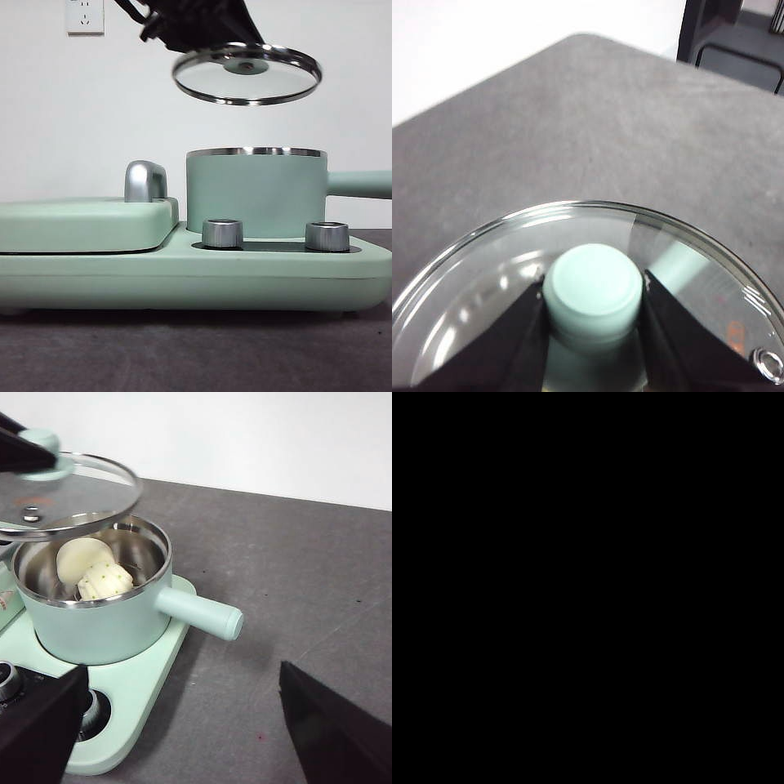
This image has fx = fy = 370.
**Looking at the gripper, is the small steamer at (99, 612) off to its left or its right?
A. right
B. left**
B.

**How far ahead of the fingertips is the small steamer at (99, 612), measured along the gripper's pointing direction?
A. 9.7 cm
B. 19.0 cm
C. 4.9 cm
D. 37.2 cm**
B.

